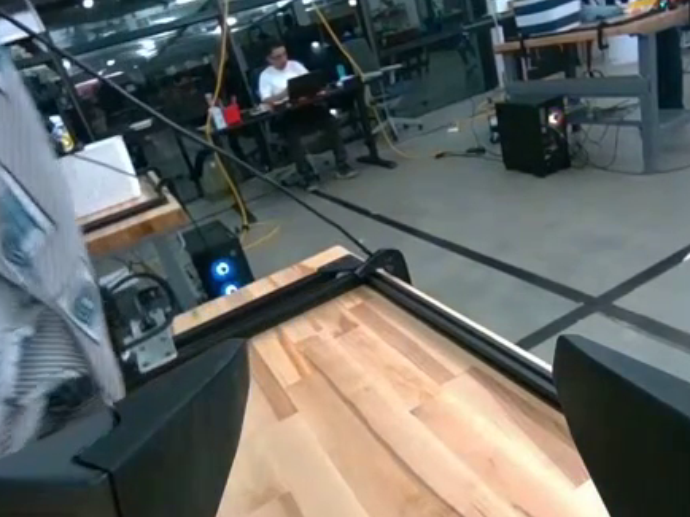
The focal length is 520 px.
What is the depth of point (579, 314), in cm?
204.5
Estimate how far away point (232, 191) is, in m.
4.514
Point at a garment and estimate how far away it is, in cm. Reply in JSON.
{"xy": [274, 77], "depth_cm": 414.6}
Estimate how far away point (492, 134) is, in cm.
434.3
